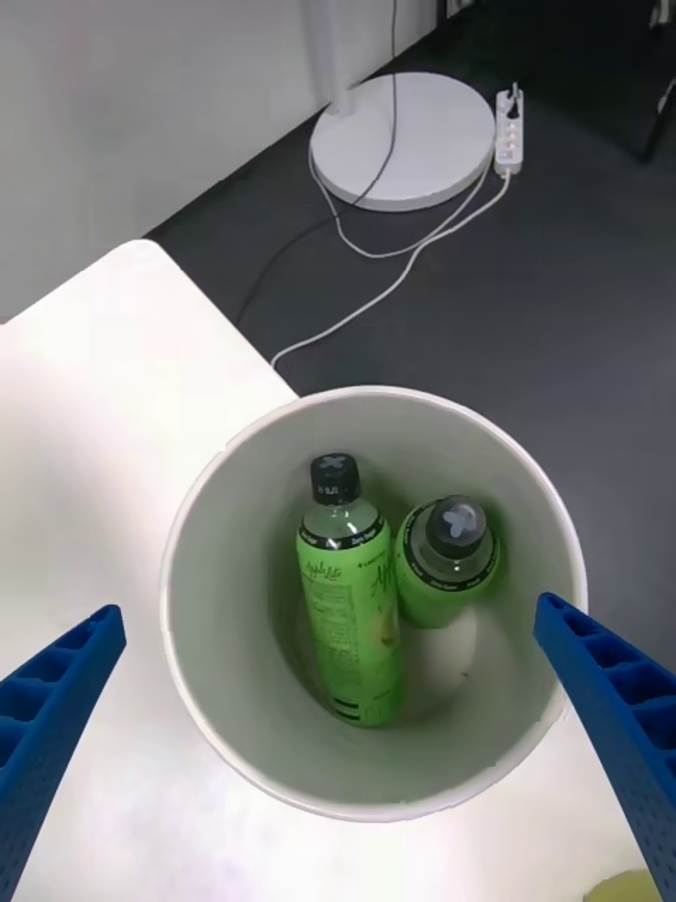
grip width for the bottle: 6.1 cm
